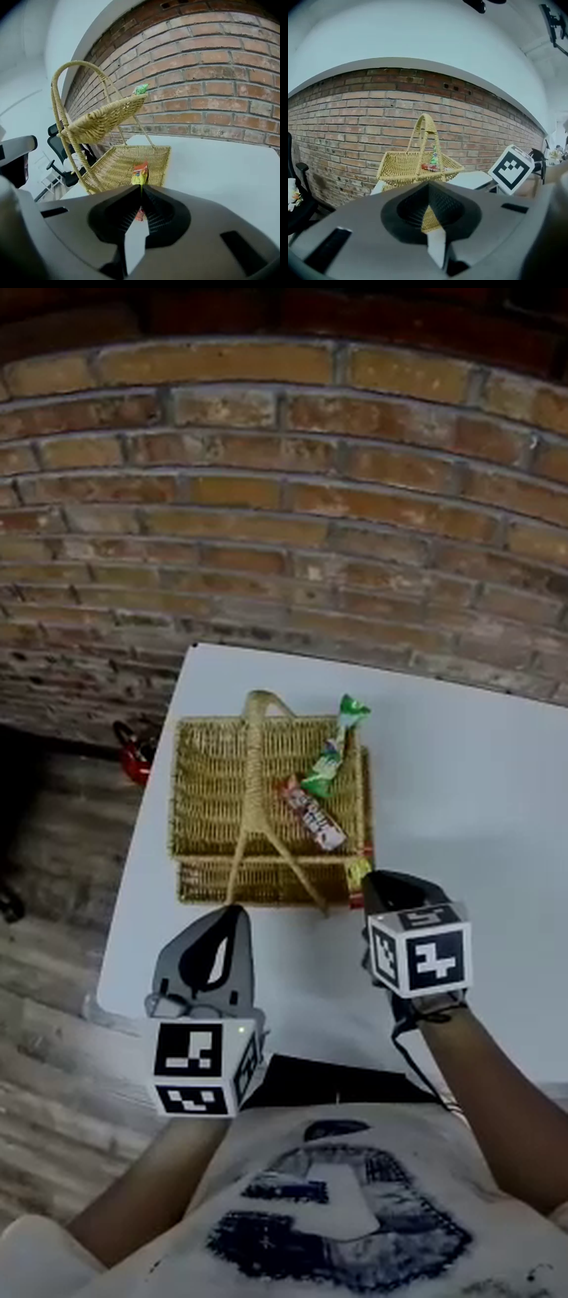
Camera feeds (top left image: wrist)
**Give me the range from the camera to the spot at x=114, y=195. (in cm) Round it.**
7 cm

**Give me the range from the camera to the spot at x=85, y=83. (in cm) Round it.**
62 cm

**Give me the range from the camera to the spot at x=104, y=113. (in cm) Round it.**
8 cm

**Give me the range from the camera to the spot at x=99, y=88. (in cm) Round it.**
55 cm

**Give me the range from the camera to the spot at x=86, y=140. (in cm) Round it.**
11 cm

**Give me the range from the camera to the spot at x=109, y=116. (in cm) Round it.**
9 cm

